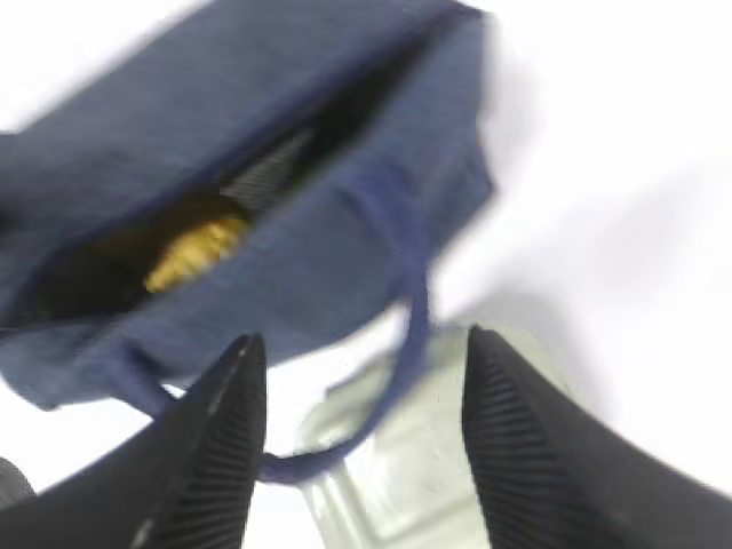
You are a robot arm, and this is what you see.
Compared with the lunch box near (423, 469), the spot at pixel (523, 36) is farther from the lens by 10.2 cm.
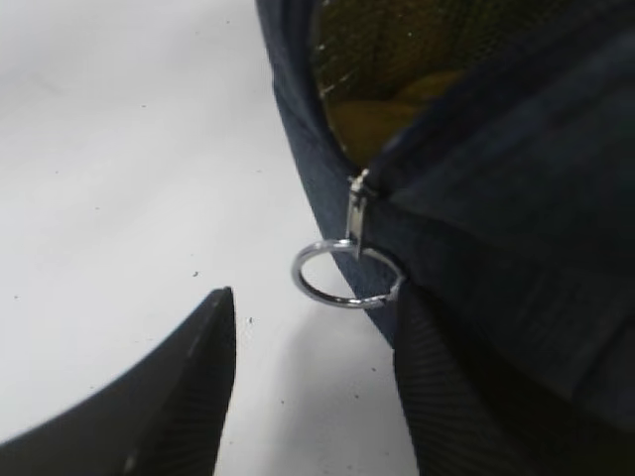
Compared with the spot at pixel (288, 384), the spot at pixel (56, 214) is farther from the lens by 6.4 cm.
